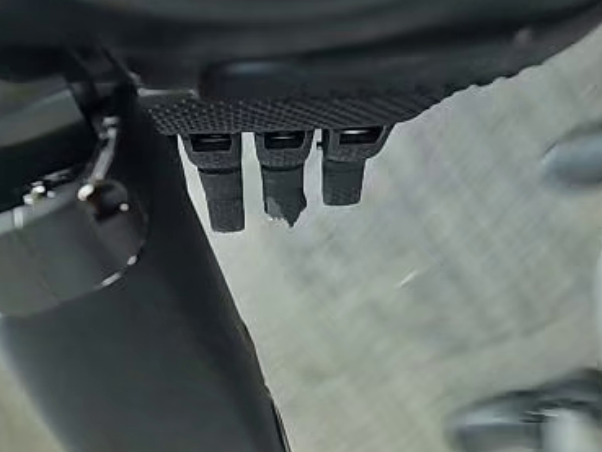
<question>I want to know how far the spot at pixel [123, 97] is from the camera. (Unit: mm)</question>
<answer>65 mm</answer>
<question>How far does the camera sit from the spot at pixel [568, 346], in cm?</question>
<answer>65.3 cm</answer>
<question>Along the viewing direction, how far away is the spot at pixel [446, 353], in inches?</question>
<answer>27.2 in</answer>
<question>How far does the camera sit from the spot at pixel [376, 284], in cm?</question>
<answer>69.4 cm</answer>
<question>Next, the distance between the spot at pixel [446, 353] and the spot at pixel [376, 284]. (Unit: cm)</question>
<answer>13.0 cm</answer>
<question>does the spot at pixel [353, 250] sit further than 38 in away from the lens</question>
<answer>nope</answer>
